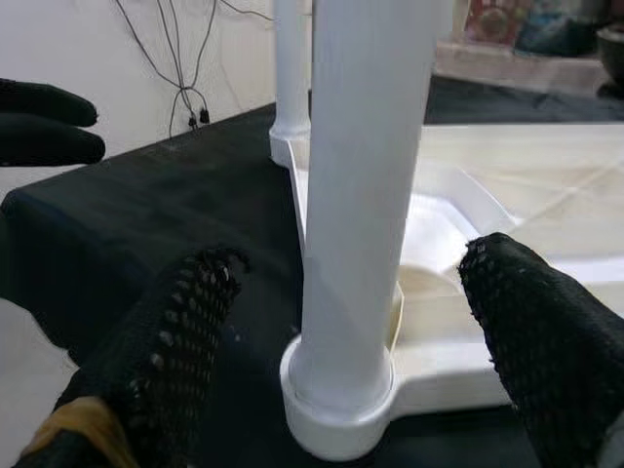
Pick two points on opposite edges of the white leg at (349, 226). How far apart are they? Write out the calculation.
True span ≈ 3.4 cm
Opposite edges: (307, 223), (404, 231)
Apparent span = √((404 - 307)² + (231 - 223)²) = 97 px
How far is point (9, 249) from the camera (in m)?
0.329
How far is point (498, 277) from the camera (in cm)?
8.4
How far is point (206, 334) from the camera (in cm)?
7.9
